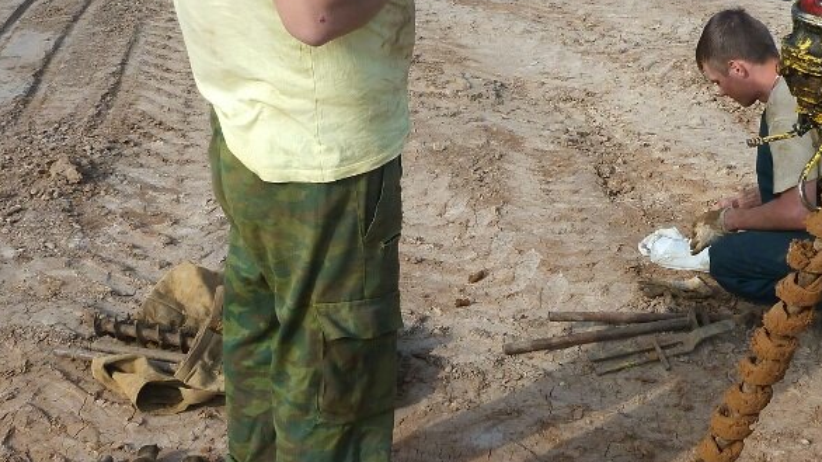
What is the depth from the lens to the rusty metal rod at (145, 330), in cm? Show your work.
Opposite edges: (82, 321), (192, 342)
Real size across the view ≈ 37.9 cm
Apparent size = √((192 − 82)² + (342 − 321)²) = 112 px
Focal length ≈ 1150 px
Depth = focal length × real size ÷ apparent size = 1150 × 37.9 ÷ 112 = 389.2 cm
